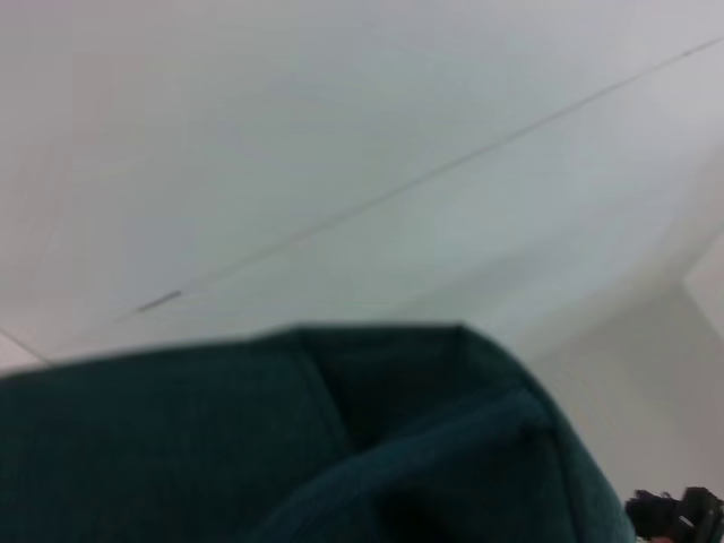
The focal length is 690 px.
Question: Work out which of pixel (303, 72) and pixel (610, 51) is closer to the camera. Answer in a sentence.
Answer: Pixel (303, 72) is nearer.

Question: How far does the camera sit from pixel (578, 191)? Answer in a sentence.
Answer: I'd say 89.0 cm.

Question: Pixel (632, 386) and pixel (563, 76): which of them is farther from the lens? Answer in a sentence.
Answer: It's pixel (632, 386).

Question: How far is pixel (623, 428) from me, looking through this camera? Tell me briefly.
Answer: 165.3 cm from the camera.

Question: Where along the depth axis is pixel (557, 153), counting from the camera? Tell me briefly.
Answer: Maybe 77.0 cm.

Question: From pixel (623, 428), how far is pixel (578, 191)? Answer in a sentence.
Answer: It's about 96.4 cm.

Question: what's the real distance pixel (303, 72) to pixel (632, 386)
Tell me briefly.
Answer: Just about 144.6 cm.

